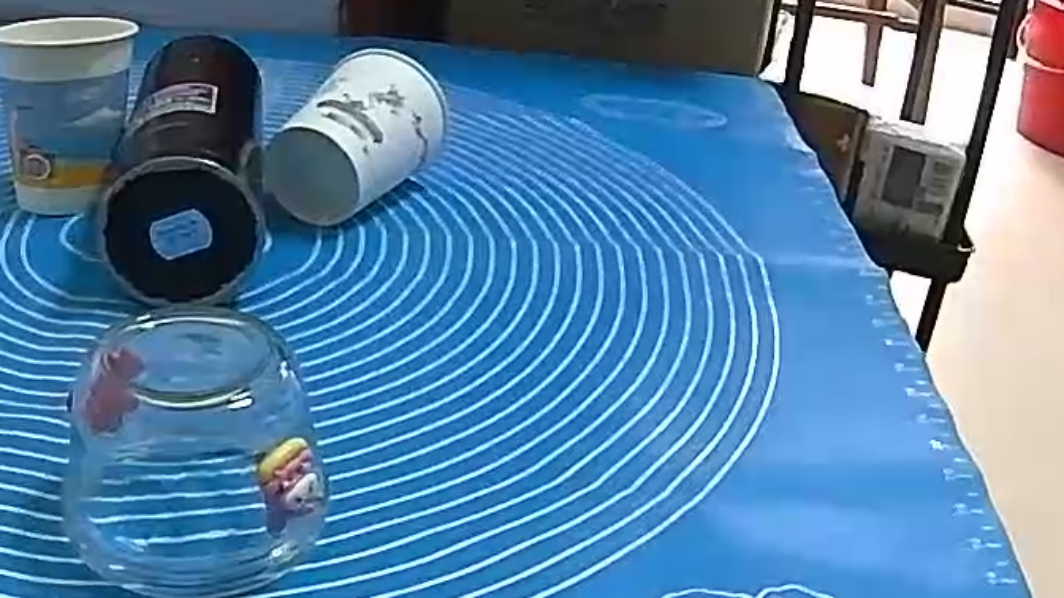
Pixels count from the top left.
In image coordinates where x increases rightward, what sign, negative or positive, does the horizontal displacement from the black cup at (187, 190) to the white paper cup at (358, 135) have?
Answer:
Positive.
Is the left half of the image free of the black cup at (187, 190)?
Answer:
No.
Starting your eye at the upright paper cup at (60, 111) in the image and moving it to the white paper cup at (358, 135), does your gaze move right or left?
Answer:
Right.
